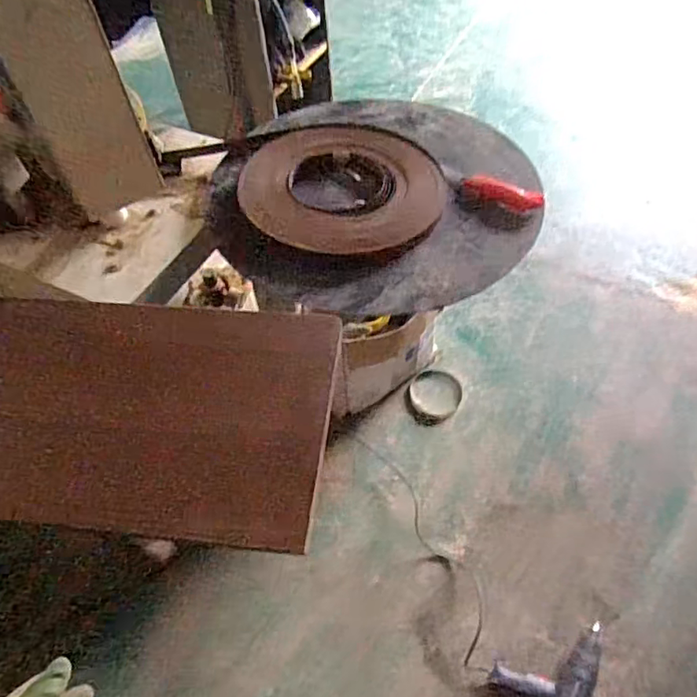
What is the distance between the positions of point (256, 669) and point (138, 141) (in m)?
1.16

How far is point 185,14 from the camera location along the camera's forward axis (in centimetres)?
126.0

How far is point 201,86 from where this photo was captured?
1.37 meters

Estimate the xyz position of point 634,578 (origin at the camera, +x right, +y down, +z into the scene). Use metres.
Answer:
(0.701, 0.564, 1.348)

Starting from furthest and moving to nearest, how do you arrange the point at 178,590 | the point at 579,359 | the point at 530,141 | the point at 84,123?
the point at 530,141, the point at 579,359, the point at 178,590, the point at 84,123

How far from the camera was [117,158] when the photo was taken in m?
0.71

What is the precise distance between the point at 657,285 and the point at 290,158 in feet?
5.03

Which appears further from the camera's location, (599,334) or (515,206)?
(599,334)

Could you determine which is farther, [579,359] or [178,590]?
[579,359]

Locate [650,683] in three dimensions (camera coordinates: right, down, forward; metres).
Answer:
(0.671, 0.745, 1.224)

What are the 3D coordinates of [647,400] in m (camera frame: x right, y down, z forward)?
(0.937, 0.162, 1.725)

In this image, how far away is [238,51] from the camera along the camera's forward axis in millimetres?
1291

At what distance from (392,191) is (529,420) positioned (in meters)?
0.96

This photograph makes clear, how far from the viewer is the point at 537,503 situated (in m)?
1.50

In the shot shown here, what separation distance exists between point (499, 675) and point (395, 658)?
23.2 centimetres

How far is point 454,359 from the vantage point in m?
1.77

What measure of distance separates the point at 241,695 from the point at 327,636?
0.23m

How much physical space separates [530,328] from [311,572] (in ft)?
3.54

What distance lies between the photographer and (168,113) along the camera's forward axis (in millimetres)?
2355

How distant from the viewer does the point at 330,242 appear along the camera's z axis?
2.812ft

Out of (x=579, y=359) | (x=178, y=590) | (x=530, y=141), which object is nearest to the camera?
(x=178, y=590)

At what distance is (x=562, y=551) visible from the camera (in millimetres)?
1424
